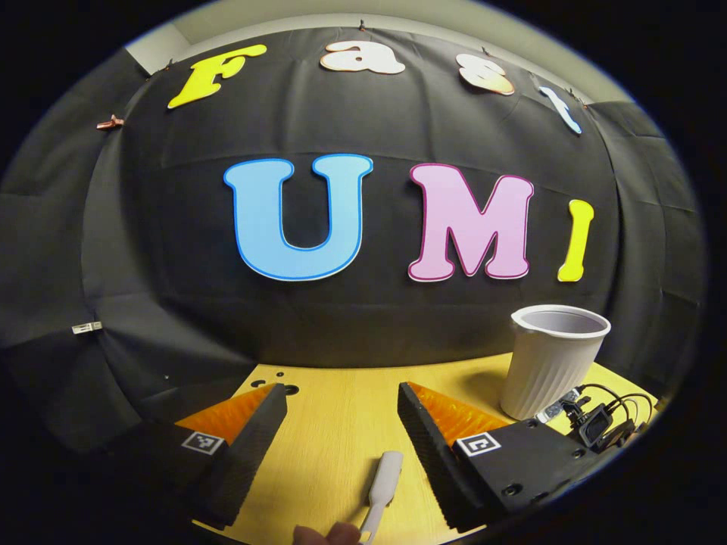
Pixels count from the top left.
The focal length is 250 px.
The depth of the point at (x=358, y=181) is 46.4 centimetres.
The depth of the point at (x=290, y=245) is 48.3 centimetres.
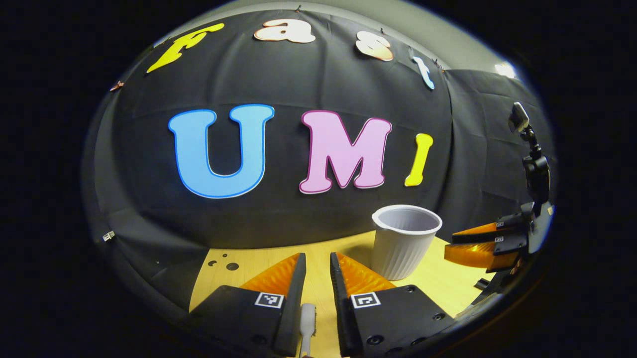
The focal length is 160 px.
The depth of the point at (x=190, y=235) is 40.7 centimetres.
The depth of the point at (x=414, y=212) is 46.9 centimetres.
